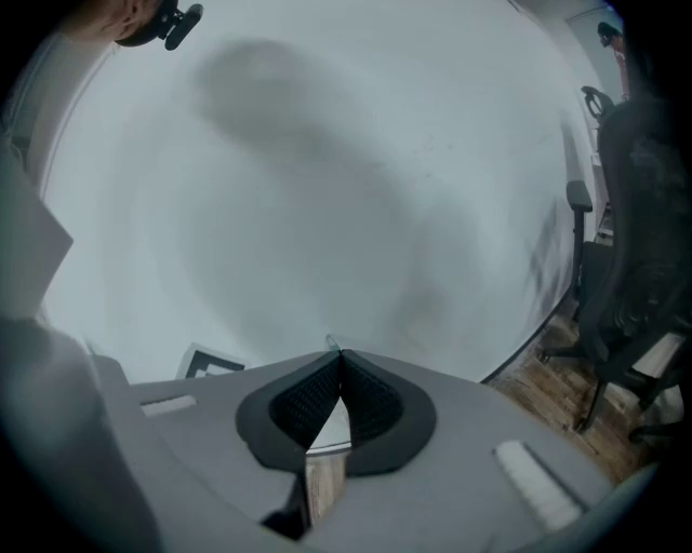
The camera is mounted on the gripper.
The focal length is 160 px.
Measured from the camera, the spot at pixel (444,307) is thirty-six centimetres away.
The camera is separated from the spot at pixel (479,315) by thirty-eight centimetres.
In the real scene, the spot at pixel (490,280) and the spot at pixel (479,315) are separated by eleven centimetres, point to point.
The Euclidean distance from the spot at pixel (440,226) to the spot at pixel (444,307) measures nineteen centimetres.
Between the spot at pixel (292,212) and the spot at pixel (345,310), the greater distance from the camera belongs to the spot at pixel (345,310).
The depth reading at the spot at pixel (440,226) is thirty centimetres.
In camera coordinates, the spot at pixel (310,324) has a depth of thirty-two centimetres.
